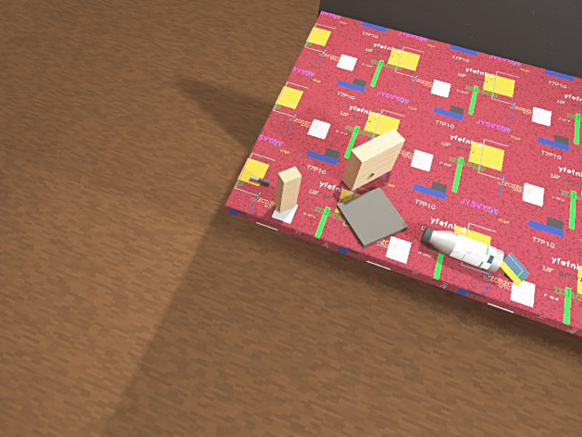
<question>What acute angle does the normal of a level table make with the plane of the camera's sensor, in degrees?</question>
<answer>59°.</answer>
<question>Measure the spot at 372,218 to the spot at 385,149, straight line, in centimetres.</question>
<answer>14 centimetres.</answer>
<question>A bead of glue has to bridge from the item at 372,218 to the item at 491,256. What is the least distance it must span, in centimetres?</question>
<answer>3 centimetres.</answer>
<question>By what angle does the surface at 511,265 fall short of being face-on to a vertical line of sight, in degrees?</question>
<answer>16°.</answer>
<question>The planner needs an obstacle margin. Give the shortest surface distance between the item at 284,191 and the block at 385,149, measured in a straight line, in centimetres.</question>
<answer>12 centimetres.</answer>
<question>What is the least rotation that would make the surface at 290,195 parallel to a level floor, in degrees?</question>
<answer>90°.</answer>
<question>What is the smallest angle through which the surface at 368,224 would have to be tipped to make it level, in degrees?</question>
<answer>0°.</answer>
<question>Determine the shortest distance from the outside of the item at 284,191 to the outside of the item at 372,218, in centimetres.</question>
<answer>9 centimetres.</answer>
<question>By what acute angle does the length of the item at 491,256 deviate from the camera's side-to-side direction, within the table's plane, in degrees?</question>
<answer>22°.</answer>
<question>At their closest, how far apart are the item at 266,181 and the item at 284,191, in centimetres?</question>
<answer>4 centimetres.</answer>
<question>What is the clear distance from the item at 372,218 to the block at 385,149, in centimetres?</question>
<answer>2 centimetres.</answer>
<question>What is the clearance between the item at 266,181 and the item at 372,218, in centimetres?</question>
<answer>15 centimetres.</answer>
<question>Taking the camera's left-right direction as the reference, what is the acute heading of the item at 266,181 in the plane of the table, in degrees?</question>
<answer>17°.</answer>
